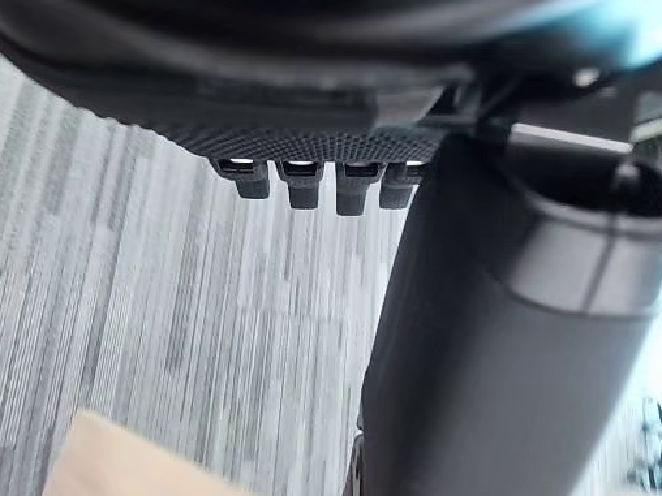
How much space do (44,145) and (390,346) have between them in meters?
0.666

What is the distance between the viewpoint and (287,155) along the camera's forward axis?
0.269ft

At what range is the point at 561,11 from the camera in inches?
1.47

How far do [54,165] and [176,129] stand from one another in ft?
2.055

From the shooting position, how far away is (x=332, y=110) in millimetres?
51

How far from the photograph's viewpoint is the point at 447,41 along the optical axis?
0.133ft

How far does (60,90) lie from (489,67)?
0.182 ft

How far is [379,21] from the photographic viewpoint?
0.132 ft

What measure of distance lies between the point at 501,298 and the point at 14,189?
66.1 centimetres

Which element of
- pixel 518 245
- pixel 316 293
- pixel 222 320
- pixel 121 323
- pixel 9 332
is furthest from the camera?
pixel 316 293

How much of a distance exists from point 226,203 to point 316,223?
231mm

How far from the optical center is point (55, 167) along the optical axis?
55.8cm

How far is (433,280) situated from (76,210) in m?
0.653

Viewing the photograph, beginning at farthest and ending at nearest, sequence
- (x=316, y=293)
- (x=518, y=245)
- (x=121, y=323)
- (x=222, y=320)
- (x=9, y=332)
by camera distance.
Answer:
(x=316, y=293) → (x=222, y=320) → (x=121, y=323) → (x=9, y=332) → (x=518, y=245)

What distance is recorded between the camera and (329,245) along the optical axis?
931 millimetres

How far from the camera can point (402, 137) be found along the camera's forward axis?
0.063m

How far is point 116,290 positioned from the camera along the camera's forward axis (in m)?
0.600

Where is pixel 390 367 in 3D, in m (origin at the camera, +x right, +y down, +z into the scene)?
(0.009, 0.019, 0.060)

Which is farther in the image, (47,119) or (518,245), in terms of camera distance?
(47,119)

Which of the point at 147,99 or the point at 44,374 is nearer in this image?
the point at 147,99

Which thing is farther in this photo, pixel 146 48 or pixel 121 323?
pixel 121 323

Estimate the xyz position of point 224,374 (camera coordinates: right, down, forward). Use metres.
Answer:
(-0.199, 0.235, 0.718)

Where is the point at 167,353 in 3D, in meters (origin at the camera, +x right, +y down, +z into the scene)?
(-0.276, 0.177, 0.647)
